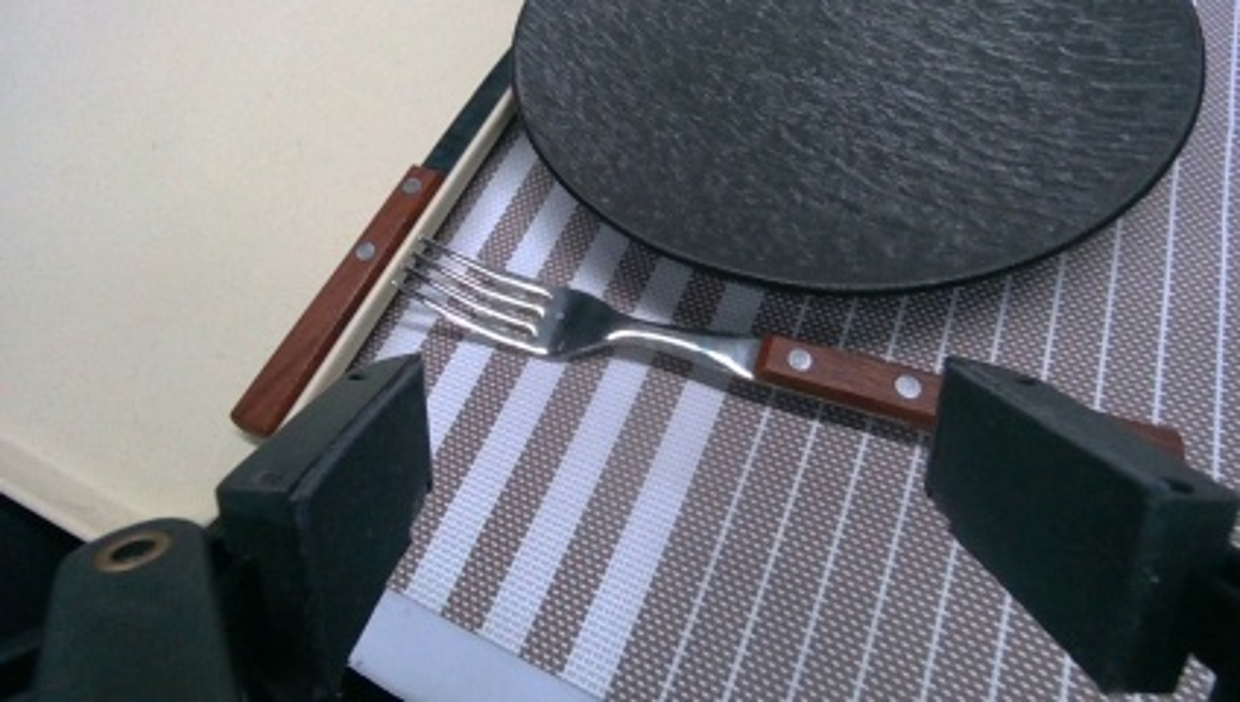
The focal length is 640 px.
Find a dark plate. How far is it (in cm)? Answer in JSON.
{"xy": [861, 118], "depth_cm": 20.0}
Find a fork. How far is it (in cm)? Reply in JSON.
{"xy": [665, 334], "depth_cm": 18.2}
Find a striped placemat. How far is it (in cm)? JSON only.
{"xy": [761, 557], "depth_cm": 15.6}
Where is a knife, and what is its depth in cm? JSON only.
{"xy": [358, 276], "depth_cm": 19.3}
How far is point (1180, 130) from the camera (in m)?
0.169
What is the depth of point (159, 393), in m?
0.197
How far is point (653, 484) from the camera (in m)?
0.167
